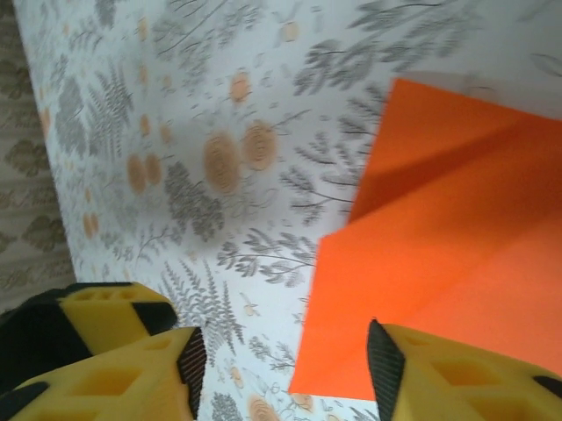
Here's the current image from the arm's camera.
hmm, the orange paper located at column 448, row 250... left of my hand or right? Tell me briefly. Right, I think.
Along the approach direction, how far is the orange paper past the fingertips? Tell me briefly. Still 4.5 centimeters.
